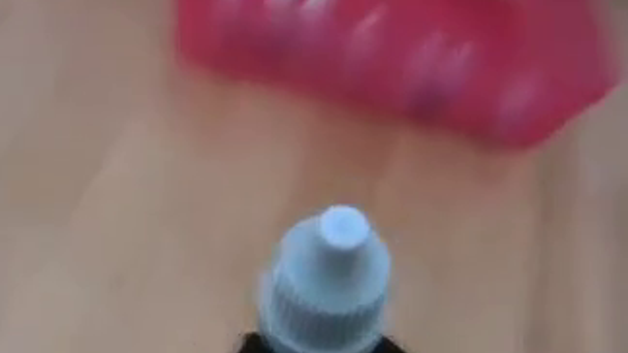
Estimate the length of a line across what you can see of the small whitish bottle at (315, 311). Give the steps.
Real size ~ 1.7 cm
Endpoints: (257, 305), (383, 318)
Size in the image = sqrt((383 - 257)**2 + (318 - 305)**2) = 127 px
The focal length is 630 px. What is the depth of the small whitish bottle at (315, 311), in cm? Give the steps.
Distance from the camera = focal length * real size / size in the image = 630 * 1.7 / 127 = 8.4 cm
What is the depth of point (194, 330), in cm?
28.5
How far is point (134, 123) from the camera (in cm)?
33.9
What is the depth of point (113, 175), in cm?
31.8
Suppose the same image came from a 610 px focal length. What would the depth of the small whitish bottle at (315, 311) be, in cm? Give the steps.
Distance from the camera = focal length * real size / size in the image = 610 * 1.7 / 127 = 8.2 cm
